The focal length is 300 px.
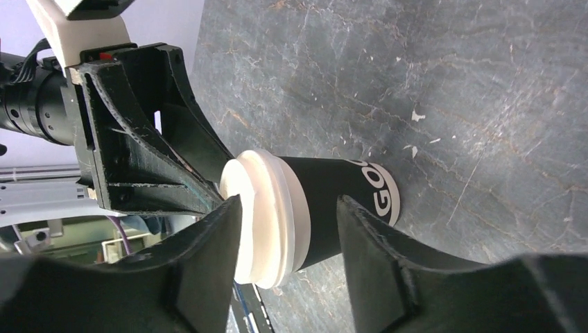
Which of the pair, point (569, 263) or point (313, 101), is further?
point (313, 101)

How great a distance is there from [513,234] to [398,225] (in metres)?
0.078

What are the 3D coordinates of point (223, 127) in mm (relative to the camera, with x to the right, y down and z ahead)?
(-119, -69, 518)

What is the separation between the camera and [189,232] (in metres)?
0.095

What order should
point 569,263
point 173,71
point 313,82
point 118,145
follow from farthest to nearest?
point 313,82
point 173,71
point 118,145
point 569,263

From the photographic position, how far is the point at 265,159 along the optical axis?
0.170 metres

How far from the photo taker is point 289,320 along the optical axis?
0.378 metres

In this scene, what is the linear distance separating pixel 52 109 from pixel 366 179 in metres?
0.218

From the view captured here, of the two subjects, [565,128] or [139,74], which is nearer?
[565,128]

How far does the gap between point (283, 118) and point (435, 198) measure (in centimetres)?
20.4

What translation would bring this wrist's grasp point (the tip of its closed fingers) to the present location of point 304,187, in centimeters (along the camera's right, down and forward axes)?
(0.8, -0.5, 2.1)

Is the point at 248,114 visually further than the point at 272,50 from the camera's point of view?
Yes

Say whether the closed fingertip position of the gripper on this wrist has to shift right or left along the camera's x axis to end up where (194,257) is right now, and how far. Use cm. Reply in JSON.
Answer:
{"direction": "left", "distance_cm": 2.3}

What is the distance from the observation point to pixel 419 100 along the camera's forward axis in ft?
0.694

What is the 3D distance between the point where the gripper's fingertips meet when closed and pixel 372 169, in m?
0.101

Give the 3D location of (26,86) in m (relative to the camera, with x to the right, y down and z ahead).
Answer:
(-0.180, -0.055, 0.201)

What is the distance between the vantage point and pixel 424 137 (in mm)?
210

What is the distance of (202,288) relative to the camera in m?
0.079

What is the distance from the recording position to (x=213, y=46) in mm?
534

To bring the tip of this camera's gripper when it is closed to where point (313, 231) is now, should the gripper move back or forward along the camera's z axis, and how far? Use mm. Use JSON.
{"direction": "forward", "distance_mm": 21}

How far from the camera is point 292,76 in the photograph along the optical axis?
0.337 metres

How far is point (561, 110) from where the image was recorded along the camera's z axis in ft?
0.485

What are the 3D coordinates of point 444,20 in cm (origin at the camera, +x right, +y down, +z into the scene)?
(9.9, -9.5, 19.2)

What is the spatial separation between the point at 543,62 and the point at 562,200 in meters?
0.071

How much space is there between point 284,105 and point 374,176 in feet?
0.565

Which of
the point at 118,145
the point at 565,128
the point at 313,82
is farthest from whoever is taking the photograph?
the point at 313,82

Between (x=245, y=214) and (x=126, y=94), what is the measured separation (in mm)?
100
